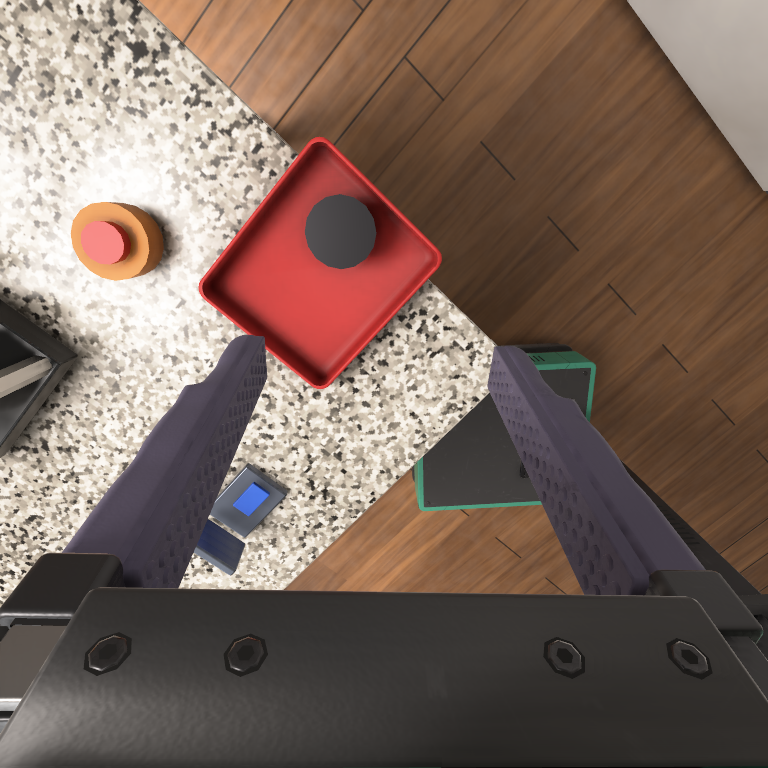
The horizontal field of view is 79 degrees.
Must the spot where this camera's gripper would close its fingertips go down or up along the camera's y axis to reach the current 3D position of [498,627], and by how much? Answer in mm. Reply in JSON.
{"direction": "down", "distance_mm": 38}

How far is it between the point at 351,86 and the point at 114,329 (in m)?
1.008

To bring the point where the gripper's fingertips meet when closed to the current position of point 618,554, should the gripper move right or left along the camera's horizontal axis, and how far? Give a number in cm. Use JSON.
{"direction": "right", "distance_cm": 4.4}

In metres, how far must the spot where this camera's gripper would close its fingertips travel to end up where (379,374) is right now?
0.217

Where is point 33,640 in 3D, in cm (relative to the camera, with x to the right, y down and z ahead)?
(-4.6, 3.4, 6.1)

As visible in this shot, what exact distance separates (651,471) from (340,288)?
1499 millimetres

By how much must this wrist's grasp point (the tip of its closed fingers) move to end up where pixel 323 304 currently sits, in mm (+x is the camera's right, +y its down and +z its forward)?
(-45, -54, 193)

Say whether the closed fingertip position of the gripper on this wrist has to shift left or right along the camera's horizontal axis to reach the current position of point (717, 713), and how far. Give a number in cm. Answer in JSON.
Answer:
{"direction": "right", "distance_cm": 3.7}

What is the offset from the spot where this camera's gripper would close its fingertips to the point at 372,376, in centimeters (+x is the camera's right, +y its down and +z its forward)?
(-0.8, 0.2, 21.8)

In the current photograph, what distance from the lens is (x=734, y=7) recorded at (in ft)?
2.842

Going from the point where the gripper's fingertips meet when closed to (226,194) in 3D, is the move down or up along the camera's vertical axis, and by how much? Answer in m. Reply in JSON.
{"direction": "up", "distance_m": 0.129}

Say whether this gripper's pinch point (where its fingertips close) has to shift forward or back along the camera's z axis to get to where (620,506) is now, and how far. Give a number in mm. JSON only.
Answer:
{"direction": "back", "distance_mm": 75}

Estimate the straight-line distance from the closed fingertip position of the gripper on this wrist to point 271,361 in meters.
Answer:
0.229

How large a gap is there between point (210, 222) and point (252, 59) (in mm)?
995

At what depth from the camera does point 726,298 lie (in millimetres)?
1318

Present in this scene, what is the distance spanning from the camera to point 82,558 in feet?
0.236

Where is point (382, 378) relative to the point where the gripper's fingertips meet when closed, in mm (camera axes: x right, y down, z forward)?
(0, 3, 219)

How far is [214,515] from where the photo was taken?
0.416 m

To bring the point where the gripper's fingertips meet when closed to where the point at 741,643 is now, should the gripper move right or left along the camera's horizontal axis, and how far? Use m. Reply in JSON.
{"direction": "right", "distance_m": 0.055}

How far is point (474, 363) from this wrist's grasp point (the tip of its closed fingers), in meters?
0.230
